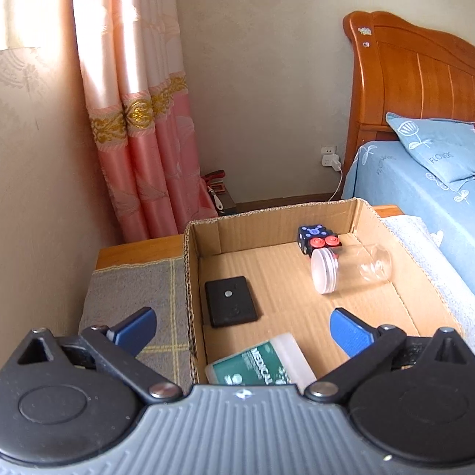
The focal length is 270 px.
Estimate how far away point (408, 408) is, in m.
0.05
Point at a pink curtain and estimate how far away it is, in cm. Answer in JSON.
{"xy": [152, 146], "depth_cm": 45.0}
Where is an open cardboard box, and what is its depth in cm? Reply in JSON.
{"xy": [192, 278], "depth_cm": 29.1}
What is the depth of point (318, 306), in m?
0.30
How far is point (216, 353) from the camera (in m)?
0.26
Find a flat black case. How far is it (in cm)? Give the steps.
Location: (231, 300)
Endpoints: (207, 305), (252, 298)
Size in pixels = sqrt((252 - 207)^2 + (305 - 298)^2) = 46 px
Physical size: about 5.3 cm
Distance = focal length * physical size / size in pixels = 270 * 5.3 / 46 = 31.1 cm
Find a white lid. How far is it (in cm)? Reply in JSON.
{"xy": [323, 270], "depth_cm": 30.0}
